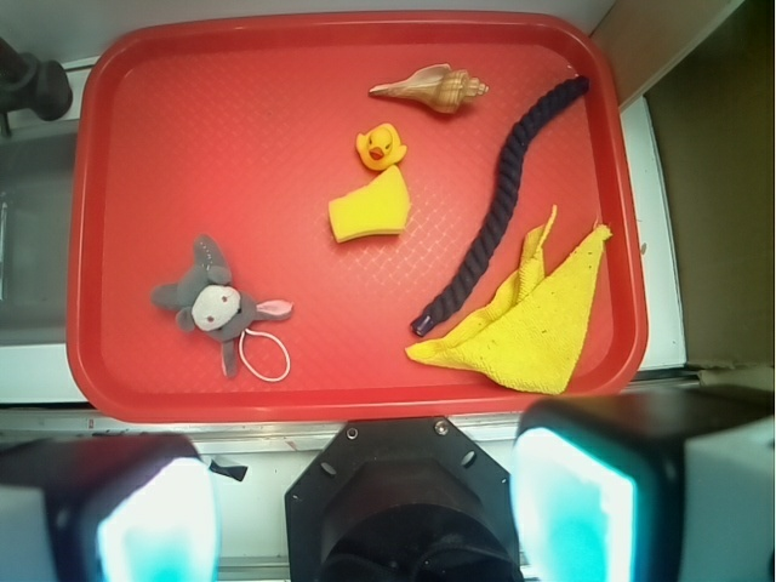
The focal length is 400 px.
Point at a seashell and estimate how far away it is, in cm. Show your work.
Position in the image: (443, 87)
Endpoints: (425, 103), (434, 65)
Span in pixels = √((434 - 425)² + (103 - 65)²) = 39 px
Physical span ≈ 2.7 cm
Distance from the camera = focal length × physical span / span in pixels = 400 × 2.7 / 39 = 27.7 cm
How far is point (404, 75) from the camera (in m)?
0.305
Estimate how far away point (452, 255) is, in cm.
29.3
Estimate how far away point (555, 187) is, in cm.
30.0
